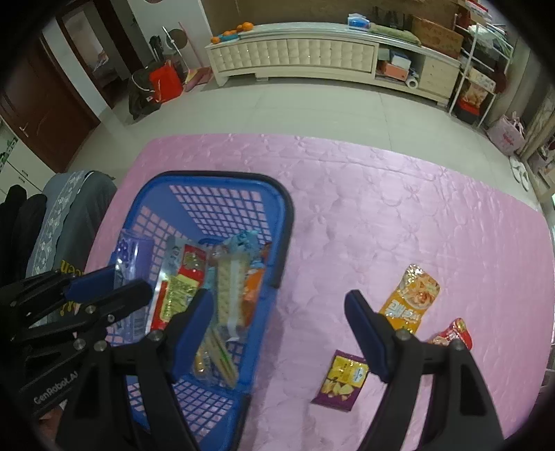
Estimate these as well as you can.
> how far between pixel column 240, row 201 and pixel column 319, row 85
Measure in mm. Answer in JSON.
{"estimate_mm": 1323}
> What's the camera's distance to pixel column 228, row 93 in mm? Answer in JSON.
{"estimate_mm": 1196}
> I'd like the distance from the camera to pixel column 240, row 201. Measure in mm. Answer in JSON.
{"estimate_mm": 203}
> I want the one farther from the camera, pixel column 245, row 79 or pixel column 352, row 69. Answer in JSON.
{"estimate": "pixel column 245, row 79"}
> Estimate depth: pixel column 306, row 300. Measure in mm. Answer in JSON.
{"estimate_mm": 249}
> I'm trying to figure out how much farther back pixel column 319, row 85 is than pixel column 302, row 305. Any idea in mm? Answer in JSON.
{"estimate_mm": 848}
